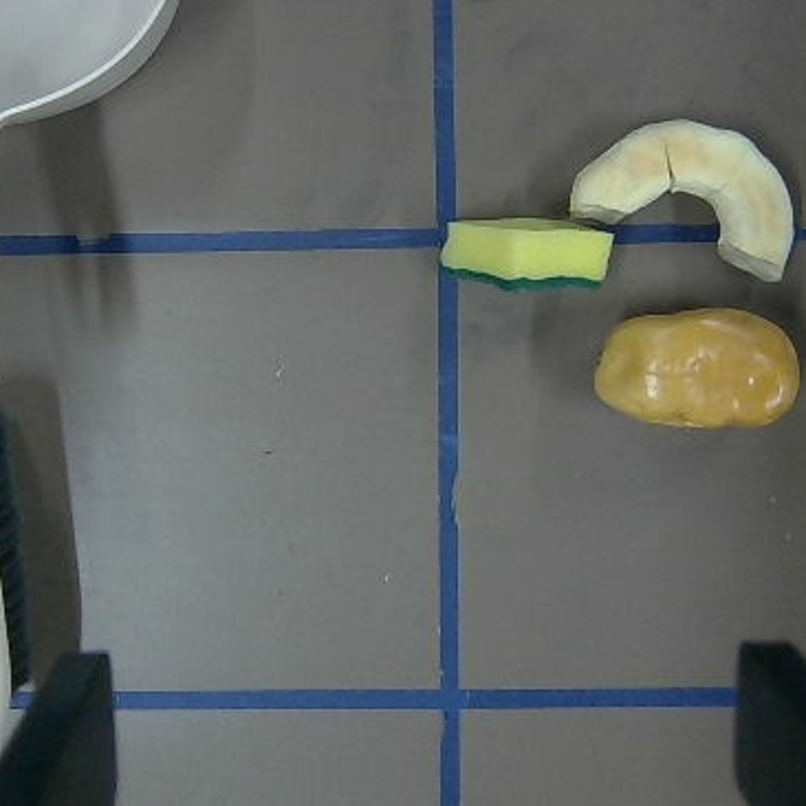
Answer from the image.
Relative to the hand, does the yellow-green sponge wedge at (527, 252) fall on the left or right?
Right

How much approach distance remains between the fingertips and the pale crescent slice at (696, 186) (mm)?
348 mm

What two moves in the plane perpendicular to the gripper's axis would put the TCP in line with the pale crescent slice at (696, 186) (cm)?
Right: 15.6 cm, then up: 8.0 cm

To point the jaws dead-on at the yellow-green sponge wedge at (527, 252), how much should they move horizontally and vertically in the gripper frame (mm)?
Right: 69 mm, then up: 49 mm

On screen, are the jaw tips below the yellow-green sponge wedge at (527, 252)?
Yes

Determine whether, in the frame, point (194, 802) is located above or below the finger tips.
Below

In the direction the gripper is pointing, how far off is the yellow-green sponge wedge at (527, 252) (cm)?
32.1 cm

